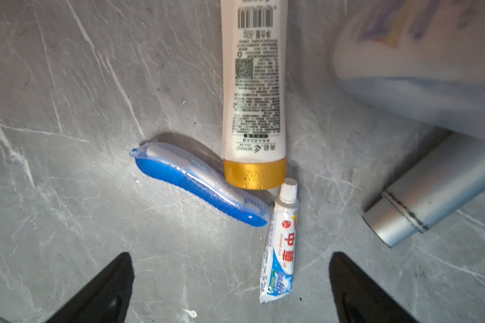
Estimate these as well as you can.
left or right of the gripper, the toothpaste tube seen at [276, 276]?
Right.

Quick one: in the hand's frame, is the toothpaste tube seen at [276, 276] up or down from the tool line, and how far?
Down 8.4 centimetres.

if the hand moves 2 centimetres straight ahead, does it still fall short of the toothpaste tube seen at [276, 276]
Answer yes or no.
Yes.

